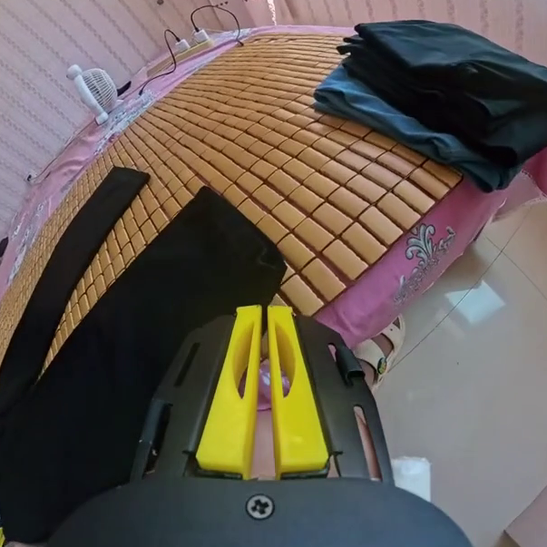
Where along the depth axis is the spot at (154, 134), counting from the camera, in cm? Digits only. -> 54.8
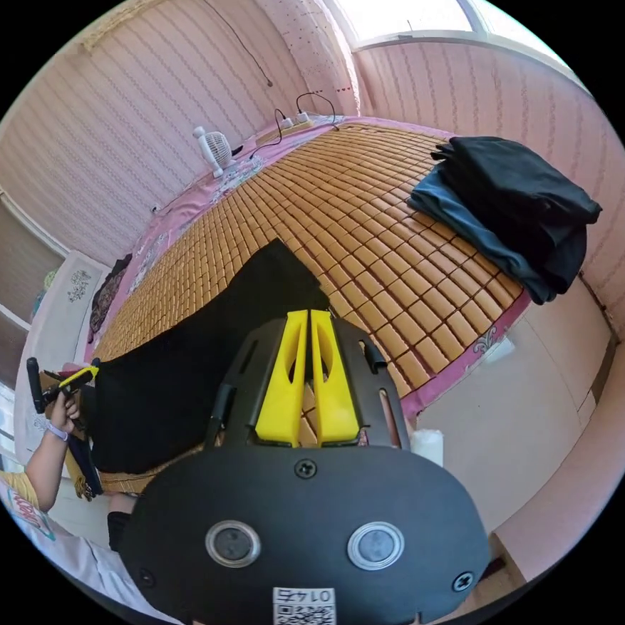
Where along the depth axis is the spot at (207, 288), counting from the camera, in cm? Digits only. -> 43.7
